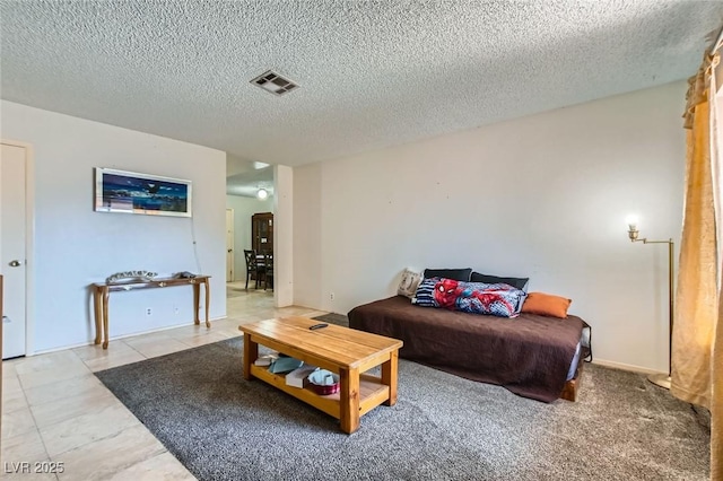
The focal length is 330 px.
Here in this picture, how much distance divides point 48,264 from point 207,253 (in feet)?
5.46

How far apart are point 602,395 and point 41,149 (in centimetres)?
555

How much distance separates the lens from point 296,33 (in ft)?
6.95

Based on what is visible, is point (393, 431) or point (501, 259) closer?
point (393, 431)

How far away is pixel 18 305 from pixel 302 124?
335 cm

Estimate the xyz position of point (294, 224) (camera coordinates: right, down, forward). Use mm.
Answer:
(-1205, -294, 5910)

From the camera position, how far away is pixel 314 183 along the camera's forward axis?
557 cm

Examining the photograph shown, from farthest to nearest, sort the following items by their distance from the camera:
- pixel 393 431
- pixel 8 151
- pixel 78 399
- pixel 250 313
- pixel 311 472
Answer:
pixel 250 313 → pixel 8 151 → pixel 78 399 → pixel 393 431 → pixel 311 472

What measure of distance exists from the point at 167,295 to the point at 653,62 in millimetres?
5486

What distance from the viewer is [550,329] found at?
269 cm

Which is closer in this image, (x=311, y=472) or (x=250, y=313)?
(x=311, y=472)

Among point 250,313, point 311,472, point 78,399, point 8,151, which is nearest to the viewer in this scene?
point 311,472

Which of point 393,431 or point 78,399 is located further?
point 78,399

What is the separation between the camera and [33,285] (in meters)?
3.30

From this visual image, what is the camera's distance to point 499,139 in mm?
3697

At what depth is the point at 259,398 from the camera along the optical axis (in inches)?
96.0

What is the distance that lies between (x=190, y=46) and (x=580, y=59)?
2796mm

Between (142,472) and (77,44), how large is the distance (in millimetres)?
2689

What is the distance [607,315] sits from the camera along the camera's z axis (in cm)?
308

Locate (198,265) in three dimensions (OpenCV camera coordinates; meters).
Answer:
(-2.28, 0.36, 4.61)

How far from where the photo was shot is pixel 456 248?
13.2ft

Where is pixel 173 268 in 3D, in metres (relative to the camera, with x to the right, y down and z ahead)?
(-2.49, 0.37, 4.36)

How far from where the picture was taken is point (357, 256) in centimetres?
501
